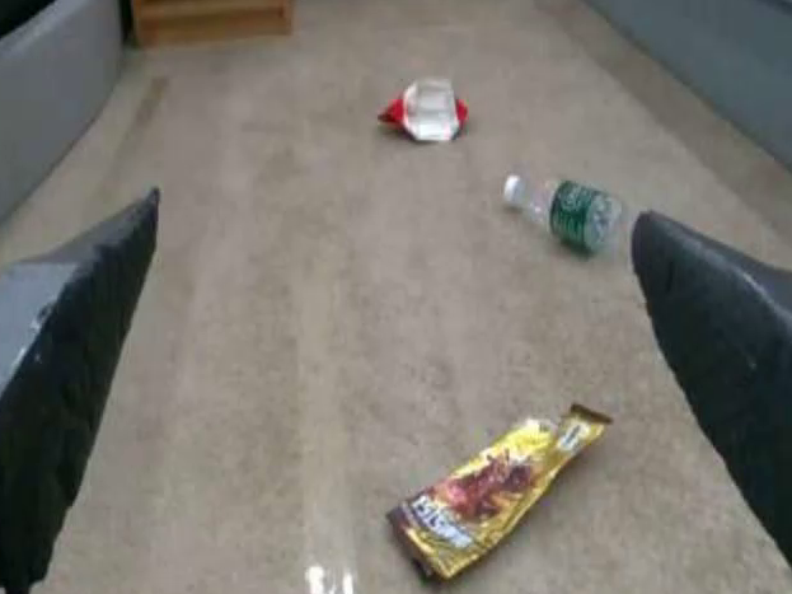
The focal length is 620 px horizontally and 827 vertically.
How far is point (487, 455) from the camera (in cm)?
59.7
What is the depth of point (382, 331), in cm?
74.4
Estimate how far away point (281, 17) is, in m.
1.625
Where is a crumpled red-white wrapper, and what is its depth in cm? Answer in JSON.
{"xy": [426, 111], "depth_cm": 110.6}
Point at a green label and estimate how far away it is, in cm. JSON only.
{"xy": [570, 214], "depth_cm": 81.2}
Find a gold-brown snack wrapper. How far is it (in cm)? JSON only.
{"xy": [498, 492], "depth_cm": 56.6}
